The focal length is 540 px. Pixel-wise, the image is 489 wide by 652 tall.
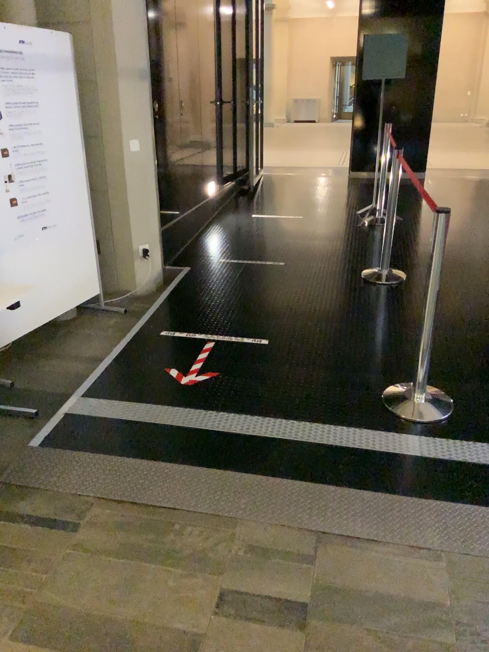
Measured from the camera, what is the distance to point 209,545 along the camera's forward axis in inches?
78.9

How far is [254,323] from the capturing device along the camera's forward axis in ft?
12.4

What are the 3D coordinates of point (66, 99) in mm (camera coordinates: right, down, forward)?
(-1177, -1457, 3592)

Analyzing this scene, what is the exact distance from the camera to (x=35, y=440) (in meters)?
2.61

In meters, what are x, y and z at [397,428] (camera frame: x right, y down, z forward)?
(0.75, 0.53, 2.62)

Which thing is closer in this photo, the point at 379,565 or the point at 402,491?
the point at 379,565

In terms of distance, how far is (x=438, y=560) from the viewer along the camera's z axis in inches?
76.1

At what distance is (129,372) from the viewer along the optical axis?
3174 millimetres

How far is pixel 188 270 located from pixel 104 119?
1.40m

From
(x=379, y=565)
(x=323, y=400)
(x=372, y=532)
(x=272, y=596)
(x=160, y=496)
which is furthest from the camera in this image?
(x=323, y=400)

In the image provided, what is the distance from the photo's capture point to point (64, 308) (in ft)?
12.7

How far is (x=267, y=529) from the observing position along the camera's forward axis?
2070 mm

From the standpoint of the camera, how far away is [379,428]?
2.62m

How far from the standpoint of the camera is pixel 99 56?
3.89m

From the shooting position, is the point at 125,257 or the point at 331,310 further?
the point at 125,257

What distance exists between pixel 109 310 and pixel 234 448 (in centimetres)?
205

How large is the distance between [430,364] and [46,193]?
103 inches

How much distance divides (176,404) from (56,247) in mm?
1543

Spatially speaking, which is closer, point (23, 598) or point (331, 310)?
point (23, 598)

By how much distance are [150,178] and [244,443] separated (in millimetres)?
2585

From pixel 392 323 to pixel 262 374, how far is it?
42.4 inches

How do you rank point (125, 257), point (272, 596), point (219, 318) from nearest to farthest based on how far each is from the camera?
point (272, 596), point (219, 318), point (125, 257)

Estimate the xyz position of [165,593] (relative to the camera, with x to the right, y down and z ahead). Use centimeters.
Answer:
(-26, 92, 181)
